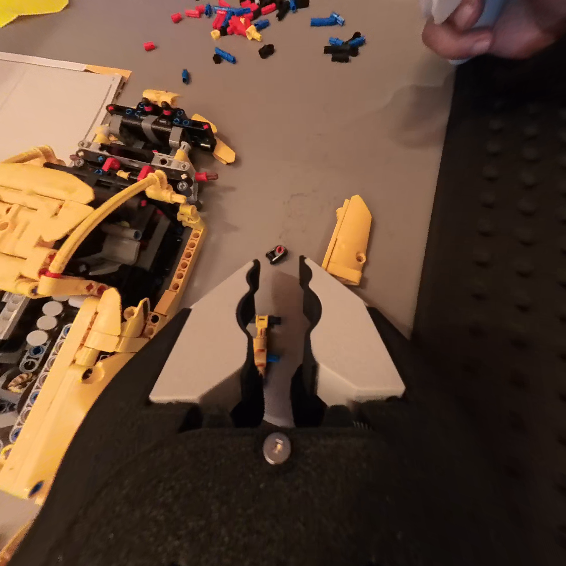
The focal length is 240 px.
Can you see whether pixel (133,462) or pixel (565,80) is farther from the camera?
pixel (565,80)
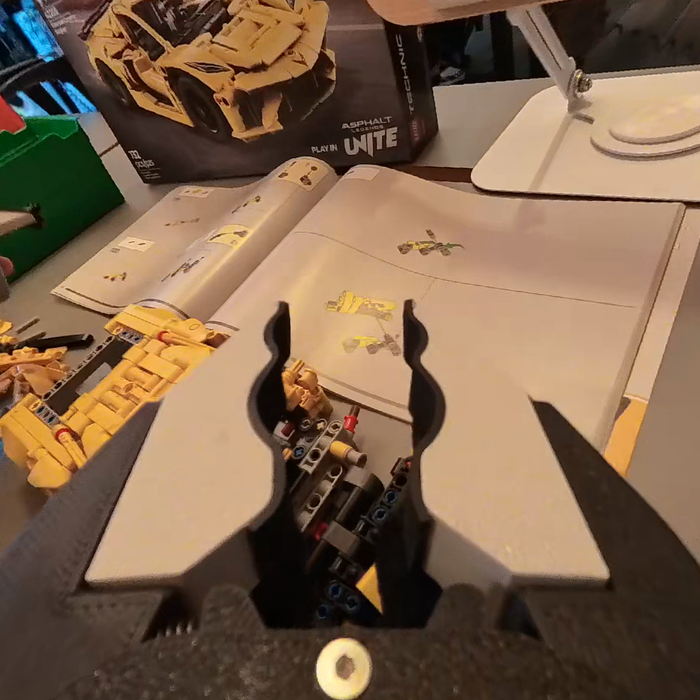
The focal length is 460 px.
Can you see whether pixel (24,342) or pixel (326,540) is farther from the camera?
pixel (24,342)
